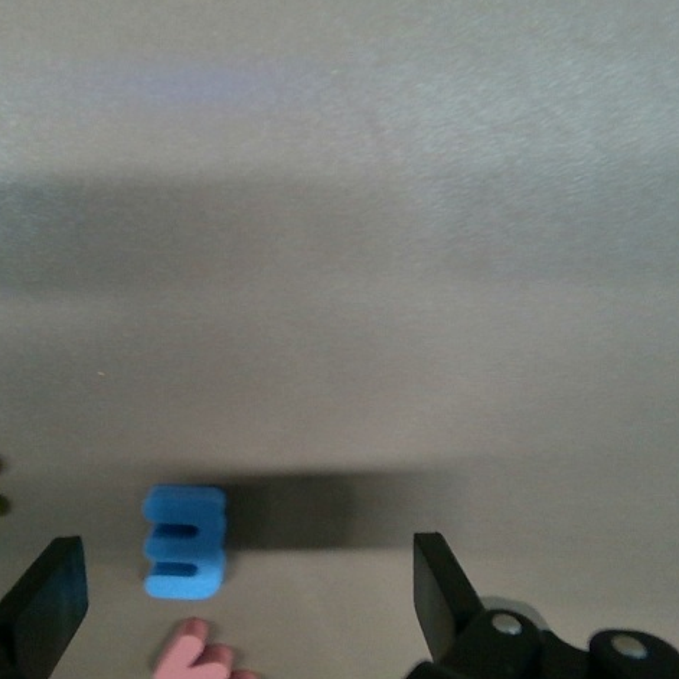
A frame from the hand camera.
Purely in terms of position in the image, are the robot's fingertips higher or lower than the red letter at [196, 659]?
higher

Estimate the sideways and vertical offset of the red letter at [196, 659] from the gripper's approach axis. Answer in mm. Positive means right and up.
-19, -49

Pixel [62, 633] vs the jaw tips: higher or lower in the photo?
lower

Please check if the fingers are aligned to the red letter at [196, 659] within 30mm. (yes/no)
no

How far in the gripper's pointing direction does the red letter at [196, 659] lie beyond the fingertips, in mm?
16

